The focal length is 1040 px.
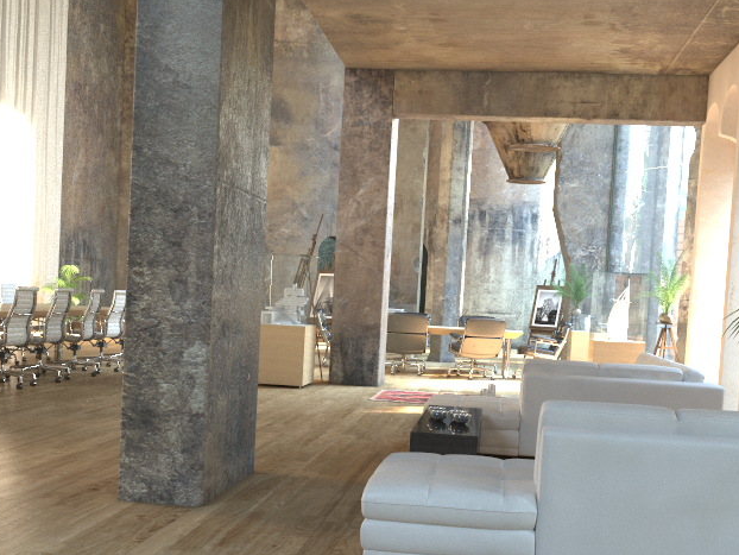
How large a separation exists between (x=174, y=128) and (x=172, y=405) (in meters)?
1.37

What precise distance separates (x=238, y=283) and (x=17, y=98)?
676 inches

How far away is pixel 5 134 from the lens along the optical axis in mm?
20780

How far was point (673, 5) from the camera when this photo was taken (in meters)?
9.69

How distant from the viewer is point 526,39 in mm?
11156

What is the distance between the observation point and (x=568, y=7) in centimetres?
992

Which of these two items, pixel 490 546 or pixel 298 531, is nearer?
pixel 490 546

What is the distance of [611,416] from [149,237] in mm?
2452

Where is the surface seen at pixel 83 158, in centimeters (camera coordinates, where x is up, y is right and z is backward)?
(282, -682, -2508)

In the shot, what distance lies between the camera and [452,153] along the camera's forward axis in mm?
18819

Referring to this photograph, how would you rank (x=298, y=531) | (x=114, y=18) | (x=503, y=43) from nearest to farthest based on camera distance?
1. (x=298, y=531)
2. (x=503, y=43)
3. (x=114, y=18)

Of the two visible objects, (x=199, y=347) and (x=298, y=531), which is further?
(x=199, y=347)

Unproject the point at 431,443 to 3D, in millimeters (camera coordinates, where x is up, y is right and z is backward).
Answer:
(-914, 342, -5687)

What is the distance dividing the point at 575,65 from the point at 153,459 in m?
8.51

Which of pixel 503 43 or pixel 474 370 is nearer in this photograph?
pixel 503 43

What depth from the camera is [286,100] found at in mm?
26773

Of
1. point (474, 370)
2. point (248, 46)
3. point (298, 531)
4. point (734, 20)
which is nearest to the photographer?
point (298, 531)

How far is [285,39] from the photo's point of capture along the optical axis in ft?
87.9

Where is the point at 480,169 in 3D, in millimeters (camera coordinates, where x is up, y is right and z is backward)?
(2632, 2726, -26085)

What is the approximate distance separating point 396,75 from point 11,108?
436 inches

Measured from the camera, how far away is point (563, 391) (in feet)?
23.7

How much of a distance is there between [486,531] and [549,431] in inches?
18.2

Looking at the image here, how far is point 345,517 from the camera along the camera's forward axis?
509 centimetres
